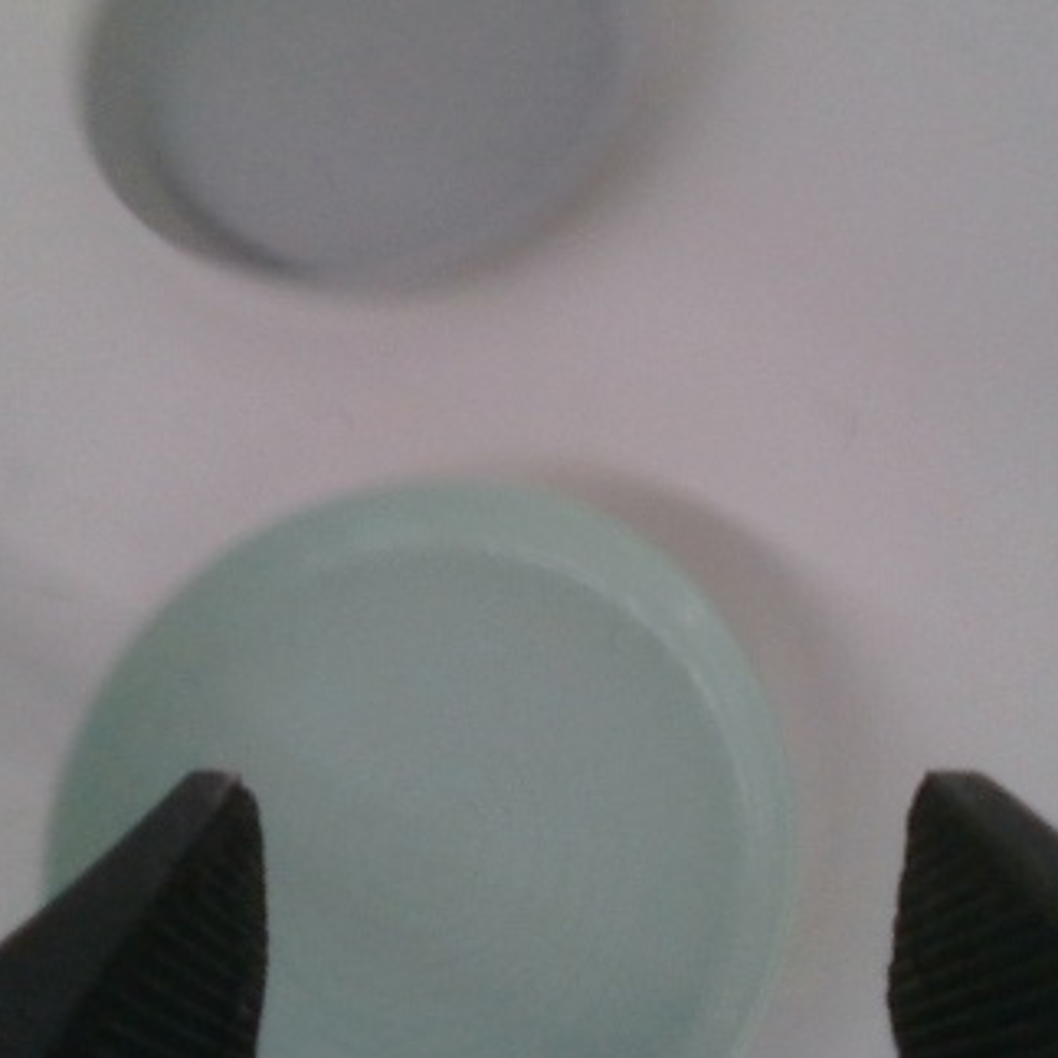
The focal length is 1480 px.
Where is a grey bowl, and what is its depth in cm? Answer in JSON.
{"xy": [365, 76], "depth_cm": 48.1}
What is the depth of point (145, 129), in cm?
49.1
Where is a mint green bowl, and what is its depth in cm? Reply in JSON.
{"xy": [437, 774], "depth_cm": 37.3}
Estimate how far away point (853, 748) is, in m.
0.361
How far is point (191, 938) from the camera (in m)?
0.096
